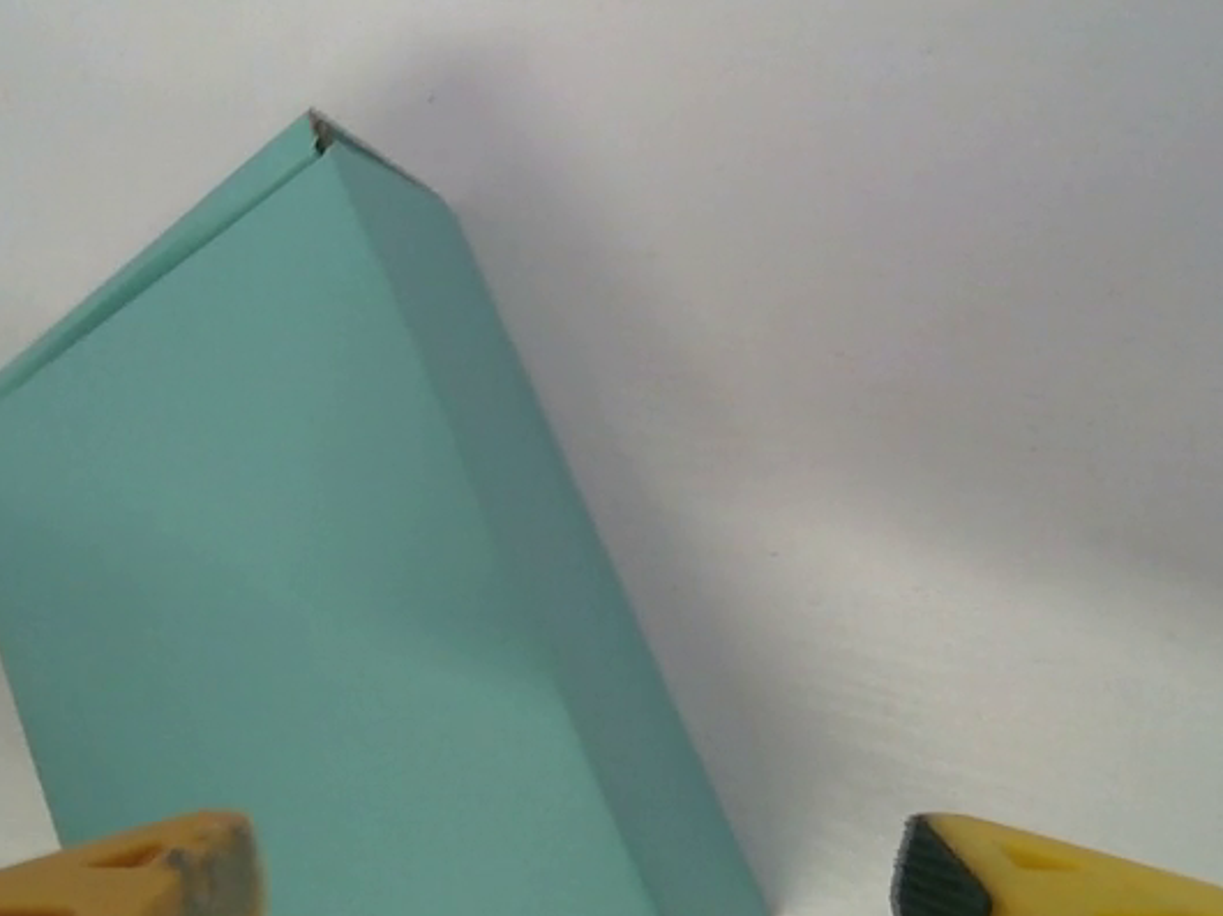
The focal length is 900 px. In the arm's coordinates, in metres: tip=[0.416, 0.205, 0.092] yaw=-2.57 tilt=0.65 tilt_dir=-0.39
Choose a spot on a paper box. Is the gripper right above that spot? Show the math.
Paper box: pixel (291, 665)
Spot straight below the gripper: (741, 748)
Offset right in the picture: about -0.062 m
Offset up in the picture: about 0.016 m
Picture right, in the arm's axes = (cos(yaw), sin(yaw)) = (cos(-2.57), sin(-2.57)) = (-0.841, -0.541)
Picture up, in the arm's axes = (-sin(yaw), cos(yaw)) = (0.541, -0.841)
Move = offset right * picture right + offset up * picture up = -0.062 * (-0.841, -0.541) + 0.016 * (0.541, -0.841) = (0.061, 0.020) m
Goal = tip + move = (0.416, 0.205) + (0.061, 0.020) = (0.477, 0.225) m
Distance to move = sqrt(0.061^2 + 0.020^2) = 0.064 m
Lined up (within 0.02 m)? 0.064 >= 0.02, so no
